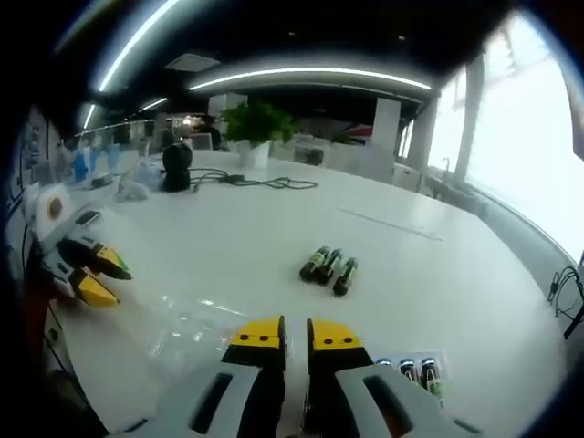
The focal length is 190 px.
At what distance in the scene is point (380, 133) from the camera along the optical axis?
417.5cm

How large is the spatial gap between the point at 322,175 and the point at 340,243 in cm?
59.9

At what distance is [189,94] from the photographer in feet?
13.13

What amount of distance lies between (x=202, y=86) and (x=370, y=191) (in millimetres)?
5819

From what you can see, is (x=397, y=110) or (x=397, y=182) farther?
(x=397, y=110)

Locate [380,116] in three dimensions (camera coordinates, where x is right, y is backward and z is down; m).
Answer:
(2.002, -3.979, -2.671)

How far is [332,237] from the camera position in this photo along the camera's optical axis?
0.35 meters

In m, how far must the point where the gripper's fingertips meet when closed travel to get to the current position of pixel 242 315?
0.09

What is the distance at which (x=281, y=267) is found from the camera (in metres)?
0.25

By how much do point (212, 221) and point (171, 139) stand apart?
229.68 inches

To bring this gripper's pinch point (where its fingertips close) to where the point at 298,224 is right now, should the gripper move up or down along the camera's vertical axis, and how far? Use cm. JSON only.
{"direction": "up", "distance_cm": 5.1}

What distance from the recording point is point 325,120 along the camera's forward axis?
4412 mm

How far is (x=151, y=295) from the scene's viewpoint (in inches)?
6.33

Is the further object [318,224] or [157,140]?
[157,140]

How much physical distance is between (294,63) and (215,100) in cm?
259.6

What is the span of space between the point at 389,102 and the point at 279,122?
15.046 feet

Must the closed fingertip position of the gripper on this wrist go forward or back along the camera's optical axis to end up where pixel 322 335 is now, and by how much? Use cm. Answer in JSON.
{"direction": "back", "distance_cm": 4.3}

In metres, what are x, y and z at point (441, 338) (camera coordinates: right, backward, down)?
(0.165, -0.150, 0.136)

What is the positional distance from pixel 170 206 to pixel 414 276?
0.52 metres

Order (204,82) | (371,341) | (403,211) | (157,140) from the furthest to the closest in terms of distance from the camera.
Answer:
(157,140), (204,82), (403,211), (371,341)

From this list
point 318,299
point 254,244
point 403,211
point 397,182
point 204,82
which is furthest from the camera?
point 204,82

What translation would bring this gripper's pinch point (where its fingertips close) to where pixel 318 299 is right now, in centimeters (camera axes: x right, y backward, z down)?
(0.8, -8.0, 3.3)

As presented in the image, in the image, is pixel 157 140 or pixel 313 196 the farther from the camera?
pixel 157 140

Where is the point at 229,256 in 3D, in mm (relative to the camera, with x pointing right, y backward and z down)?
(-101, -256, 48)

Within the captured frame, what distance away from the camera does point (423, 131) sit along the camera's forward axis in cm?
328.3

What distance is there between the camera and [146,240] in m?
0.25

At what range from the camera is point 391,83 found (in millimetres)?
3036
